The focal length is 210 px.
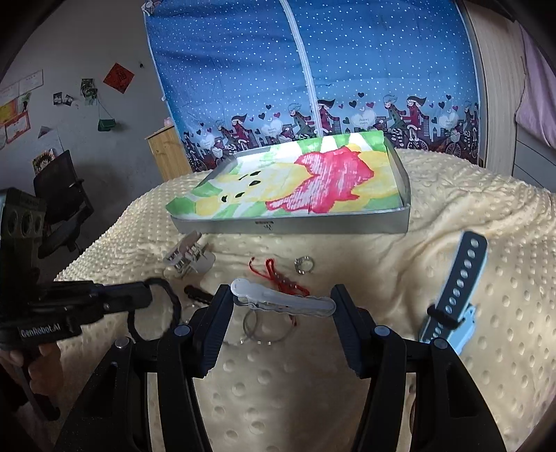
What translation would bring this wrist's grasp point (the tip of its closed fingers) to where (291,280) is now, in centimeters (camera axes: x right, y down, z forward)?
(1.1, 1.0, 8.4)

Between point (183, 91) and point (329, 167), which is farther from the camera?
point (183, 91)

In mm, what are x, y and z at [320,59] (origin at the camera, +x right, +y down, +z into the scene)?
(158, -669, 600)

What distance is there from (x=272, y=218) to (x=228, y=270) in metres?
0.077

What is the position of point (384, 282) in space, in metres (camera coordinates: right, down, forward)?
(0.097, 0.045, 0.178)

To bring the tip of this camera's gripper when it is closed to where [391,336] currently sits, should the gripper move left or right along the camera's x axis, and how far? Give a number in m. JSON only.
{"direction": "right", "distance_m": 0.043}

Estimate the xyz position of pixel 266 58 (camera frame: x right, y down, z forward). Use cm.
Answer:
(-5.5, -72.0, 65.6)

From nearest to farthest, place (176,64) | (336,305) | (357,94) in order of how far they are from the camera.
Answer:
1. (336,305)
2. (357,94)
3. (176,64)

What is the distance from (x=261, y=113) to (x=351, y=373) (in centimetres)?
93.5

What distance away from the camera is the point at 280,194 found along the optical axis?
337 millimetres

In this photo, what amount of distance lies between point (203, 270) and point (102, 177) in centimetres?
217.8

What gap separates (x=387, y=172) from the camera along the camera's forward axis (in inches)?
11.89

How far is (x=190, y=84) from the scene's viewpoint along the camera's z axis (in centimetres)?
80.6

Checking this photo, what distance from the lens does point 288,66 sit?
655 mm

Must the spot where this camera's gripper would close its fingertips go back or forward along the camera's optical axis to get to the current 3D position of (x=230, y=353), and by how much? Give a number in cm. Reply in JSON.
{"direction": "forward", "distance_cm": 2.4}

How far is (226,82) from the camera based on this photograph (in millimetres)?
765

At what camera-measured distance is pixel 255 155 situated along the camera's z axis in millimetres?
470

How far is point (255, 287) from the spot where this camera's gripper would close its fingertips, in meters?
0.023

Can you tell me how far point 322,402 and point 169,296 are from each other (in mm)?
192

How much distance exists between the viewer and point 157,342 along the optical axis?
0.225 feet

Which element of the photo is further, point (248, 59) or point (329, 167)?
point (248, 59)

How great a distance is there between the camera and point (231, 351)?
0.155m

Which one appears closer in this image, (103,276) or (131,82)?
(103,276)

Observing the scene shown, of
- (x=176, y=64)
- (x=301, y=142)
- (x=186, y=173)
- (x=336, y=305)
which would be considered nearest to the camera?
(x=336, y=305)

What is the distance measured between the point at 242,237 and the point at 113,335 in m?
0.217

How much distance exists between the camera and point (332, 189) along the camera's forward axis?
30.5 cm

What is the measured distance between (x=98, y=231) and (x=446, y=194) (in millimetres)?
2399
